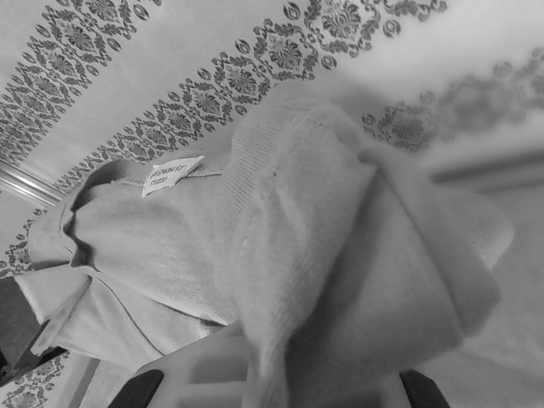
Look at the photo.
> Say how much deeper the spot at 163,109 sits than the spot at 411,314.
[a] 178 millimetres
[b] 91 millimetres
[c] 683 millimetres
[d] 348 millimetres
d
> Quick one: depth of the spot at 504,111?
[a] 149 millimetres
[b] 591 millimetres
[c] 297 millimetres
c
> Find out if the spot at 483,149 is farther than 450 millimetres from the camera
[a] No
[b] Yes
a
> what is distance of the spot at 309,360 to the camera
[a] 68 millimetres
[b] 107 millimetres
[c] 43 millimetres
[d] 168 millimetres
a
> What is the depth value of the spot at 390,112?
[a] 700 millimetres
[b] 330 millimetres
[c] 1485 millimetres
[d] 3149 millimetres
b
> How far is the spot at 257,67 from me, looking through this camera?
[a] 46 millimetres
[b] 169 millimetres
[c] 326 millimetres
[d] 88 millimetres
c
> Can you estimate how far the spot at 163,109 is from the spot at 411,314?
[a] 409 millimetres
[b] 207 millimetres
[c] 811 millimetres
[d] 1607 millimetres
a
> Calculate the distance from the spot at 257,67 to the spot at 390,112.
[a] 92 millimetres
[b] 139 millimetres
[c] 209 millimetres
b
